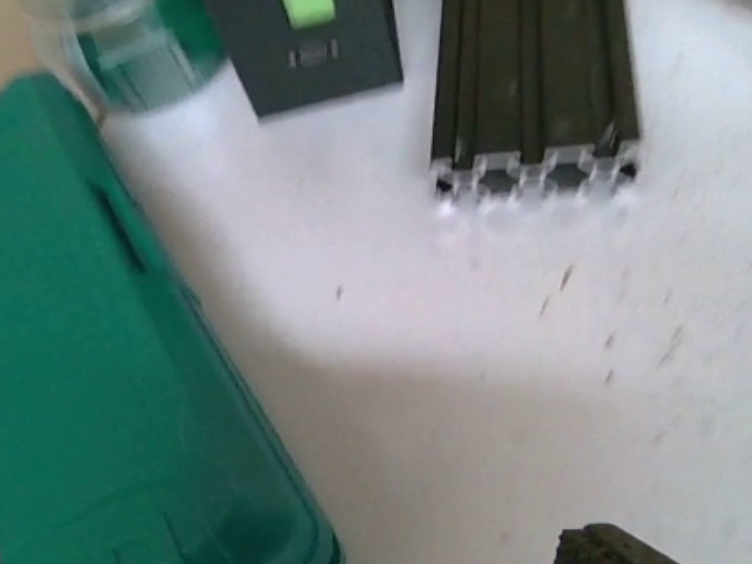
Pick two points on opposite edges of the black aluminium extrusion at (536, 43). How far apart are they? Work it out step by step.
True span ≈ 5.8 cm
Opposite edges: (439, 54), (626, 34)
Span in the image = sqrt((626 - 439)^2 + (54 - 34)^2) = 188 px
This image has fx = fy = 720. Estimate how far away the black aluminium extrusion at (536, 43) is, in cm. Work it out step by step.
Depth = focal length * true span / span in the image = 720 * 5.8 / 188 = 22.2 cm
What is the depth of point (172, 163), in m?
0.286
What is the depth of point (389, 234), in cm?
23.3
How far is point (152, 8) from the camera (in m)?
0.268
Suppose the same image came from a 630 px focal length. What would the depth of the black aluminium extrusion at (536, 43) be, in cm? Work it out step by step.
Depth = focal length * true span / span in the image = 630 * 5.8 / 188 = 19.4 cm
